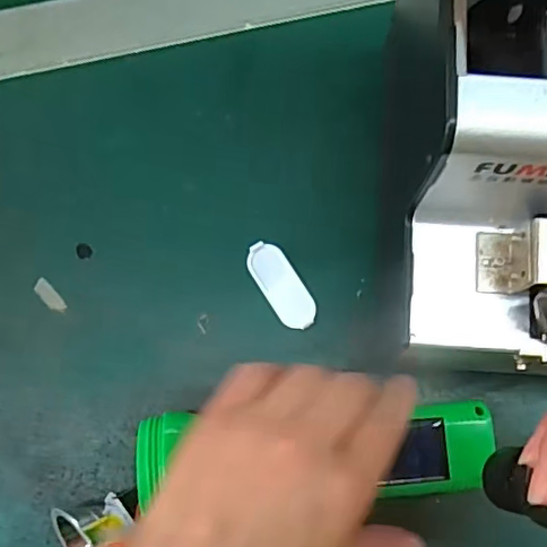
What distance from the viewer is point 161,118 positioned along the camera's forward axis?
1.224 feet

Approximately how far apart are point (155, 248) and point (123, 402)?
8.5 centimetres

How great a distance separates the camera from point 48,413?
1.068 feet

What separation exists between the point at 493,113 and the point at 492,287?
0.260ft

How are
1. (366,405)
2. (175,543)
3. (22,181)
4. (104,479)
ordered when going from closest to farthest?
(175,543) < (366,405) < (104,479) < (22,181)

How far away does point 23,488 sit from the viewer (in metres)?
0.316

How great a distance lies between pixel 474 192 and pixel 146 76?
0.700ft

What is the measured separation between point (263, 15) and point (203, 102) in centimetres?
6.3

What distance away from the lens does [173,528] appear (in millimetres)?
219

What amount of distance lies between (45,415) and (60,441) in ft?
0.051

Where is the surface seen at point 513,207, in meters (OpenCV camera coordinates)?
(0.099, -0.027, 0.262)

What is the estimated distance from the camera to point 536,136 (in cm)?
20.3

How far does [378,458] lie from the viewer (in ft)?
0.781

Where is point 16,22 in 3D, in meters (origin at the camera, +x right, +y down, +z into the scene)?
(-0.146, -0.142, 0.381)

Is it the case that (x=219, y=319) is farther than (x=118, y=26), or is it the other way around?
(x=118, y=26)

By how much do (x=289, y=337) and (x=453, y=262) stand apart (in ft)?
0.341

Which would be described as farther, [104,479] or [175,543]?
[104,479]

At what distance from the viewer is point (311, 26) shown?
14.96 inches

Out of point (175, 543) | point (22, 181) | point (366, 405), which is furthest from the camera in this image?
point (22, 181)

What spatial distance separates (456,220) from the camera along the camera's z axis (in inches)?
10.39

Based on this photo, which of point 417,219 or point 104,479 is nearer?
point 417,219

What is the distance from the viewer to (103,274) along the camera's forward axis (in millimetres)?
344

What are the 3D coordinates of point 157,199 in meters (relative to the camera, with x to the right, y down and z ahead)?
(-0.064, -0.040, 0.358)
